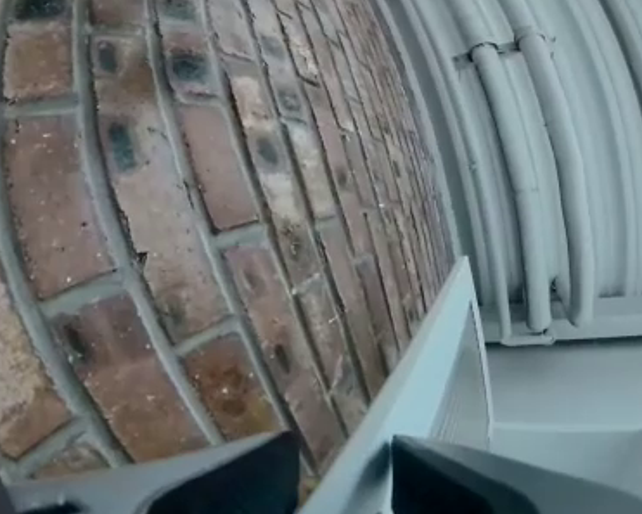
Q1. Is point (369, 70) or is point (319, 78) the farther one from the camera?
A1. Point (369, 70) lies farther out.

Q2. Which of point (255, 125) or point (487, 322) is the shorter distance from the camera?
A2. Point (255, 125) is closer to the camera.

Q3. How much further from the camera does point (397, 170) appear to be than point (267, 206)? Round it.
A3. Point (397, 170) is 27 cm farther back.

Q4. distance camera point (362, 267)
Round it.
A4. That's 35 cm.

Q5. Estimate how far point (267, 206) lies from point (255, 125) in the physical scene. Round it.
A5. ~8 cm

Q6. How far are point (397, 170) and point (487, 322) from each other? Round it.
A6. Close to 90 cm.

